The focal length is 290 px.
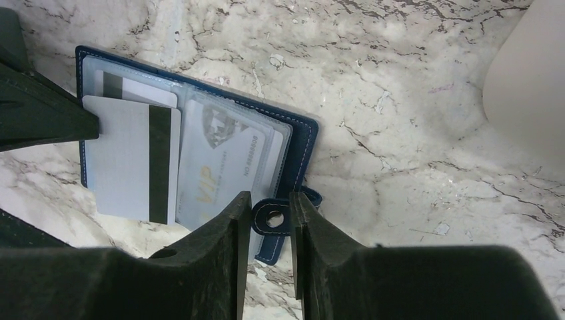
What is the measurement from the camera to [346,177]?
0.543 feet

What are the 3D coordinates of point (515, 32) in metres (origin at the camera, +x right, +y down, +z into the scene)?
(0.099, -0.056, 0.123)

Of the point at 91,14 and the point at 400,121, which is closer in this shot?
the point at 400,121

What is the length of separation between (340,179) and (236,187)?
6.1 centimetres

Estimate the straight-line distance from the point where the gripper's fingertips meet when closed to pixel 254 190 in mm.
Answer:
22

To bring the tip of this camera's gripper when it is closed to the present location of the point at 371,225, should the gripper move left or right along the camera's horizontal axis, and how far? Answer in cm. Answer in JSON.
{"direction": "right", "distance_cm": 5.8}

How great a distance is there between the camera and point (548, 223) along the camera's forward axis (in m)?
0.145

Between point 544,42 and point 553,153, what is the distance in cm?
5.1

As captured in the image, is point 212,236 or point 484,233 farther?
point 484,233

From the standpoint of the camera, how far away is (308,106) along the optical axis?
0.516 feet

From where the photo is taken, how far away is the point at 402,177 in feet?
0.514

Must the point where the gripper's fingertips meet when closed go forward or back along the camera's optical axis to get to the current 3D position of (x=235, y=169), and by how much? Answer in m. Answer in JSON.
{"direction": "forward", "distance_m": 0.019}

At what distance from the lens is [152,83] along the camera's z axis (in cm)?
16.7

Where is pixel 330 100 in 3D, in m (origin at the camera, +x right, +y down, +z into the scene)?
(0.024, -0.033, 0.153)

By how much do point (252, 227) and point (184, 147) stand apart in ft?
0.220

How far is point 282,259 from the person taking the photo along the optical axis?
0.198 meters

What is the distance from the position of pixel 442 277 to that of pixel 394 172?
13.3cm

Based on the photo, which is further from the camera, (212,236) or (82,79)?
(82,79)

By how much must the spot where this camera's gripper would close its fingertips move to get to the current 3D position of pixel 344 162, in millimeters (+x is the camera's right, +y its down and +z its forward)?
(40, -18, 14)

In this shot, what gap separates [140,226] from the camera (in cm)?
22.5

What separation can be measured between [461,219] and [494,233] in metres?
0.018

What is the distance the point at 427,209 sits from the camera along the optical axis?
0.159 m

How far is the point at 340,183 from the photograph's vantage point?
167mm

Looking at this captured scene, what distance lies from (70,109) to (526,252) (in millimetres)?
257

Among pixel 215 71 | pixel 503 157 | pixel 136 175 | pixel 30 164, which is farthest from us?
pixel 30 164

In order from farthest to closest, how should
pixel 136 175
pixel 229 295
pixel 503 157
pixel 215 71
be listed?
pixel 136 175, pixel 215 71, pixel 503 157, pixel 229 295

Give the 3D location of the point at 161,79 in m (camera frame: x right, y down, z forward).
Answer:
(-0.071, -0.047, 0.165)
